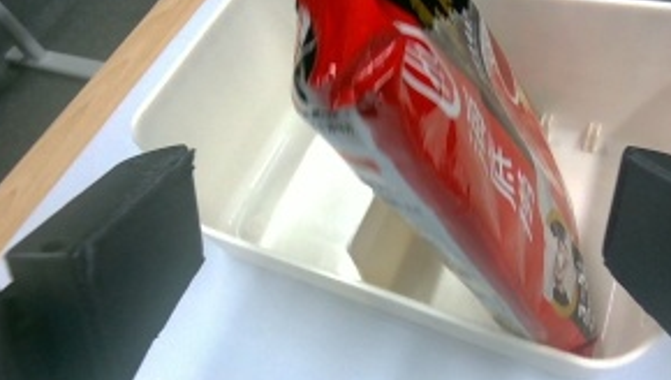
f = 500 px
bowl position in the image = no bowl in this image
bin (x, y) = x=621, y=24
